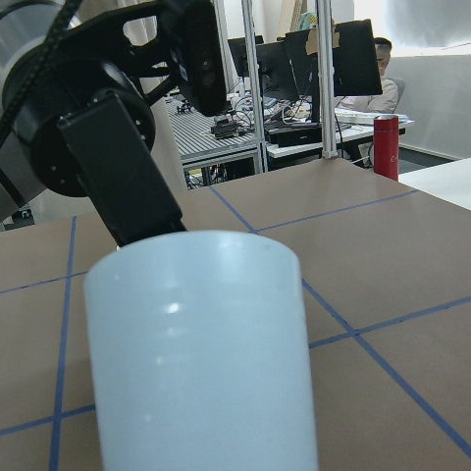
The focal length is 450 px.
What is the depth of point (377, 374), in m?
0.536
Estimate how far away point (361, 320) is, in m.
0.635
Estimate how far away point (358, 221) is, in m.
0.939
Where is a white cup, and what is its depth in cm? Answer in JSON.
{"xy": [161, 368], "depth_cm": 17.7}
